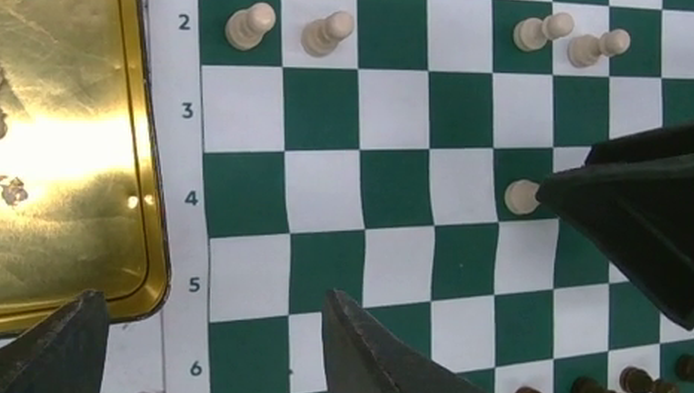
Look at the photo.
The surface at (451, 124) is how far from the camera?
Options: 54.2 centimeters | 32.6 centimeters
32.6 centimeters
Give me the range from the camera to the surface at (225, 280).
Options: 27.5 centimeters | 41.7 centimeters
27.5 centimeters
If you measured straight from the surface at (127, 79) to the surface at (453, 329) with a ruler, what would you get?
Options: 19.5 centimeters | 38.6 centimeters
19.5 centimeters
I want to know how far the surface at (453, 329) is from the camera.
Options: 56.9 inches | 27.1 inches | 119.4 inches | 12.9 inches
12.9 inches
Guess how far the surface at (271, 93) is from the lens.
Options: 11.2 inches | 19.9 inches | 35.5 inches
11.2 inches
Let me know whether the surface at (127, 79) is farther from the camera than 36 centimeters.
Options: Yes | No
No
